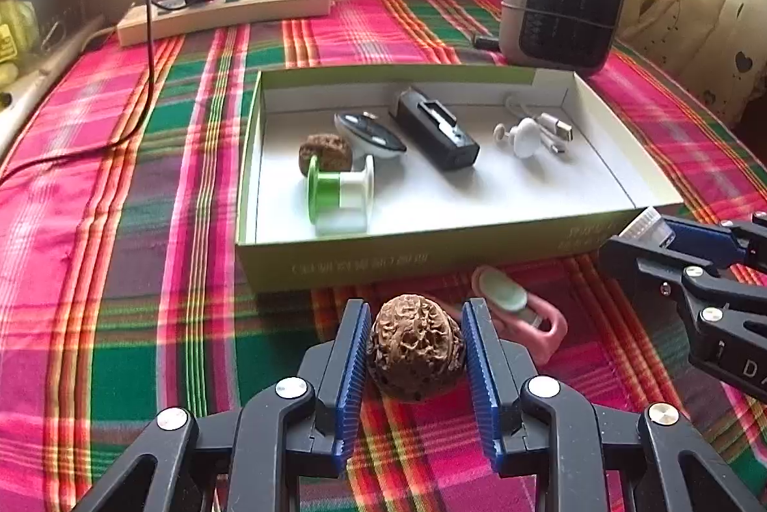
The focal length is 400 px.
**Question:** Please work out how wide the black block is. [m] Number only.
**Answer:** 0.030

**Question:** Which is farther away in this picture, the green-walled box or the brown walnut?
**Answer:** green-walled box

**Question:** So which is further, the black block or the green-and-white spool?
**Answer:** black block

